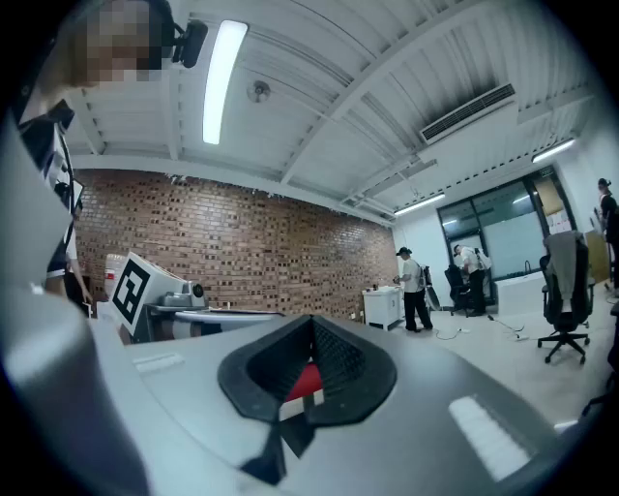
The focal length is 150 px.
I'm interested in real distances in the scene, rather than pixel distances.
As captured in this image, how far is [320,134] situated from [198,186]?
170.5 cm

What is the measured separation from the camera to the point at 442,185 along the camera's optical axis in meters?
2.672

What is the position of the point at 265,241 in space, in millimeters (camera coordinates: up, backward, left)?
(31, -1960, 657)

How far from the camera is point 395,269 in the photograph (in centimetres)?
370.1

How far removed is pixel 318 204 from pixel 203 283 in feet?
7.155

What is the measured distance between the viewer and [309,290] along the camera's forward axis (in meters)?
2.153

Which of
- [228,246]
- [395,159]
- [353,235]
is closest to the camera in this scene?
[228,246]

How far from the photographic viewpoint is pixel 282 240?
2.106 metres

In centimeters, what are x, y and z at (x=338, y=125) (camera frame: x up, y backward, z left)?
(136.9, -140.4, -28.9)

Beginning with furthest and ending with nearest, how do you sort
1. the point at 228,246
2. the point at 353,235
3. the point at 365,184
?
1. the point at 353,235
2. the point at 365,184
3. the point at 228,246

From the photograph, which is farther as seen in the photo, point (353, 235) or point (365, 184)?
point (353, 235)

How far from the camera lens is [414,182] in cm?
267.2

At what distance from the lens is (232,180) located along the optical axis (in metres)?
1.857

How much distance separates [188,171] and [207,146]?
439mm

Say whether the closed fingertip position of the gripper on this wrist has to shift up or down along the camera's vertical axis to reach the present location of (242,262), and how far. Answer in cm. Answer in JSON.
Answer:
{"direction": "down", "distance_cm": 17.6}

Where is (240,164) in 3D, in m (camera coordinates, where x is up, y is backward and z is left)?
(1.264, -2.008, 1.153)

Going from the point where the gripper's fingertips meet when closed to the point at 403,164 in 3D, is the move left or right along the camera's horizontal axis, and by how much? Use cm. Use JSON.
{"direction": "right", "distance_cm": 133.1}

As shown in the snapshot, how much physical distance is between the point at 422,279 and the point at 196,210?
350.0 cm

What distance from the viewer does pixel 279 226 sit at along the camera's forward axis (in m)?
2.127

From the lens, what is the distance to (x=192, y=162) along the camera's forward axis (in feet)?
5.170

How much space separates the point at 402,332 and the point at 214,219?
350.0cm

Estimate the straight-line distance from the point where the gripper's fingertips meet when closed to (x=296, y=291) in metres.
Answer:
2.046

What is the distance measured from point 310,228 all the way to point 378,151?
1633 millimetres

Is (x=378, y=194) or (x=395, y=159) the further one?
(x=378, y=194)

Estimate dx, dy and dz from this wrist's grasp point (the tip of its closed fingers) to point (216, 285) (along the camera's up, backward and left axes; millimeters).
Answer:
(-433, -1389, 1129)

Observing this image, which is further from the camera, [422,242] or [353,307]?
[422,242]

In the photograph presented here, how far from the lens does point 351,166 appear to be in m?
2.281
